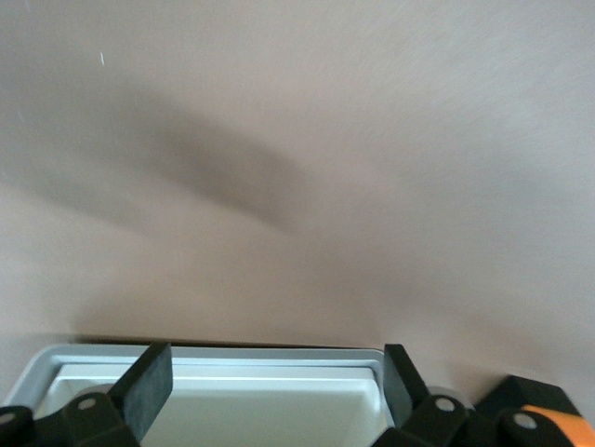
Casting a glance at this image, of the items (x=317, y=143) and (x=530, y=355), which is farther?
(x=530, y=355)

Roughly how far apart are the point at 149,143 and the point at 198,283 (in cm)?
10.8

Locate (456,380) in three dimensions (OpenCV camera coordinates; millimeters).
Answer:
(154, 150, 352)

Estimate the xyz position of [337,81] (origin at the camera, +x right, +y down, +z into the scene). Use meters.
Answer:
(0.019, -0.077, 0.191)

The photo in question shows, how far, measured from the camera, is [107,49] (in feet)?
0.582

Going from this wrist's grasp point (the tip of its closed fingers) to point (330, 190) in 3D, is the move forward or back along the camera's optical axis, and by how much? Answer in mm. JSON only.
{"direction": "forward", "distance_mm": 63}

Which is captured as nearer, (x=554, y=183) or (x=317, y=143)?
(x=317, y=143)

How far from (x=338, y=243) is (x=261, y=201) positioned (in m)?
0.062

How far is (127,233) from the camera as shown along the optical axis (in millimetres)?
239

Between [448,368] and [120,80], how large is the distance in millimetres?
349

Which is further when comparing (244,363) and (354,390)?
(354,390)

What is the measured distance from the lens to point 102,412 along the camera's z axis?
103 mm

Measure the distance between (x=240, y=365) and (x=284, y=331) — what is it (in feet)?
0.144

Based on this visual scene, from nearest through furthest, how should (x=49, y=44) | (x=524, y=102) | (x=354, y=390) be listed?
(x=49, y=44)
(x=524, y=102)
(x=354, y=390)

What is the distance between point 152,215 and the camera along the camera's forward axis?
9.12 inches

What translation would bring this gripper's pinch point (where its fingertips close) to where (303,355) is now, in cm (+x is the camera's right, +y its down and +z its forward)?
(1.3, 4.4, 13.6)

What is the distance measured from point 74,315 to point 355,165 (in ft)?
0.793

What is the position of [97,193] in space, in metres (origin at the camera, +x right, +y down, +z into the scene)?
(-0.126, -0.021, 0.221)

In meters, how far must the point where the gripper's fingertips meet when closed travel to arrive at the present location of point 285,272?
0.104

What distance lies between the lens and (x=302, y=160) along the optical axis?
215 mm

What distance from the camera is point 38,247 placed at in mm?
241

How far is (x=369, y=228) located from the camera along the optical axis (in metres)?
0.245

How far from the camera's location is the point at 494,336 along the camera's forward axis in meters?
0.316

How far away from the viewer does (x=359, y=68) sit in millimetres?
188

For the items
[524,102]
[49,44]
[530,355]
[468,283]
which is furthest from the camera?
[530,355]

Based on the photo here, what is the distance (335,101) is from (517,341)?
0.905 feet

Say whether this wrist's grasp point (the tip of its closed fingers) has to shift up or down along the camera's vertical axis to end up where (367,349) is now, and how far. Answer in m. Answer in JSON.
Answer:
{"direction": "down", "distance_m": 0.044}
